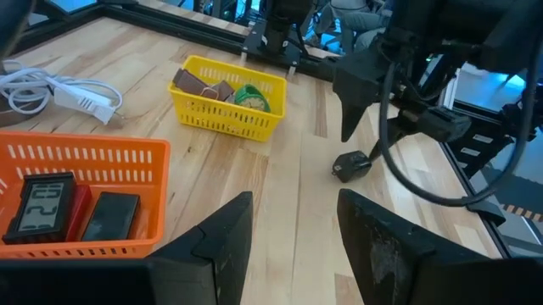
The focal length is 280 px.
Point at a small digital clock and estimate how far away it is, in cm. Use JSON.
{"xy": [41, 206], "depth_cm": 22.0}
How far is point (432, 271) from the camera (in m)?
0.054
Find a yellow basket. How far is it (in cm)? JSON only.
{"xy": [229, 107], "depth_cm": 35.1}
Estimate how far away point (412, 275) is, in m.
0.060
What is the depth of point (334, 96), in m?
0.572
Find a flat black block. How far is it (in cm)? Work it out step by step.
Location: (106, 215)
Endpoints: (92, 212), (132, 225)
Span in the image = sqrt((132 - 92)**2 + (225 - 212)**2) = 42 px
True span ~ 3.7 cm
Depth = focal length * true span / span in the image = 280 * 3.7 / 42 = 24.7 cm
